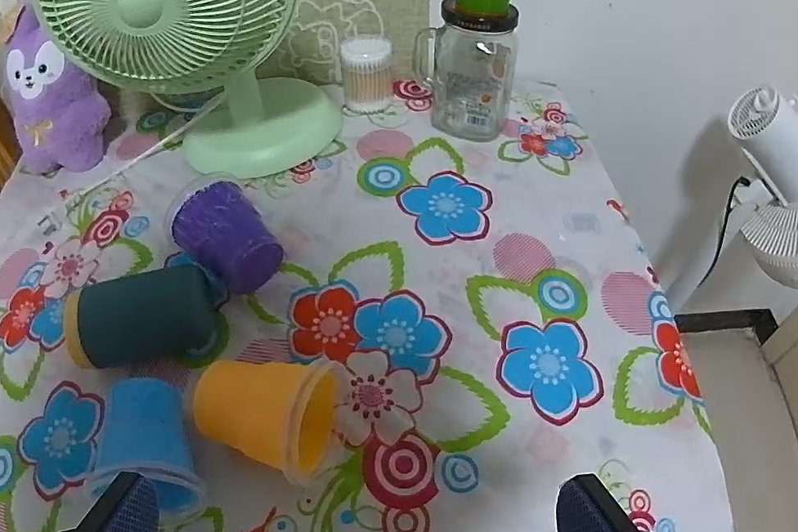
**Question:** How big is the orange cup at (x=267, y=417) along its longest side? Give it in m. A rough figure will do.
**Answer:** 0.09 m

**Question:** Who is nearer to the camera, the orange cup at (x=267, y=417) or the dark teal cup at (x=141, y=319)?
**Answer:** the orange cup

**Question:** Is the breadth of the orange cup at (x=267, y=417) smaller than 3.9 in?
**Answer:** yes

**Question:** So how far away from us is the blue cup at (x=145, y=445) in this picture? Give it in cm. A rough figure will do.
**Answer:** 27 cm

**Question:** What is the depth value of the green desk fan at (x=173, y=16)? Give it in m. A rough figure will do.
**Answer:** 0.28 m

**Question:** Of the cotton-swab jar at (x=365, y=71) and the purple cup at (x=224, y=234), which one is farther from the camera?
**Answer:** the cotton-swab jar

